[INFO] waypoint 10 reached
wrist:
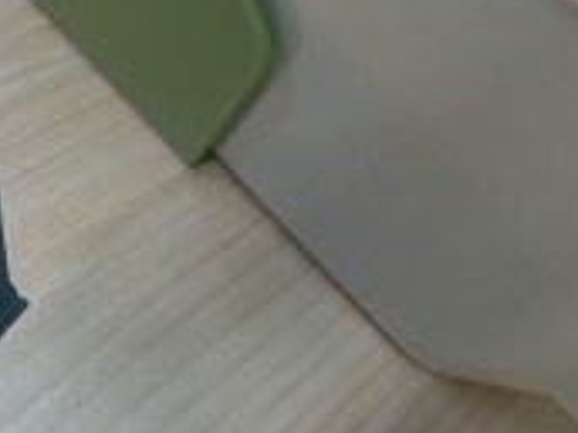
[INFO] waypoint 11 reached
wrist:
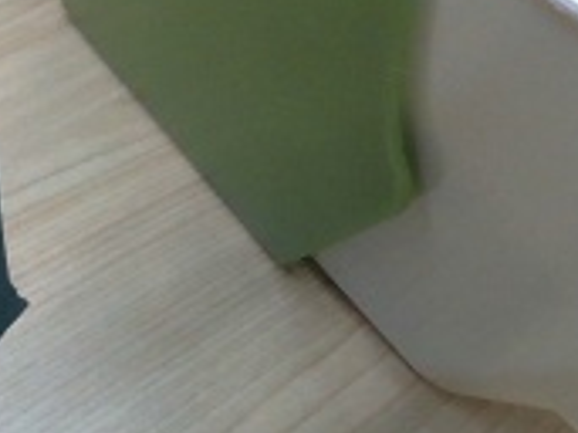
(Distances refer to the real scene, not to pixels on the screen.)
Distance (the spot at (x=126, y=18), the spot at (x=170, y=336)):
8 cm
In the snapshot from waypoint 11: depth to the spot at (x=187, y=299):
19 cm
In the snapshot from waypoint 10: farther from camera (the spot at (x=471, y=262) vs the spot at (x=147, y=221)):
the spot at (x=147, y=221)
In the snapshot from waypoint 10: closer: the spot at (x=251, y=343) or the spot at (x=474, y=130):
the spot at (x=474, y=130)
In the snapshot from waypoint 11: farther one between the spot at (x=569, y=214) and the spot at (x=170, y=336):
the spot at (x=170, y=336)
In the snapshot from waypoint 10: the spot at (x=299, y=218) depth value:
17 cm
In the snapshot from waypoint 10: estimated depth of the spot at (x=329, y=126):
13 cm
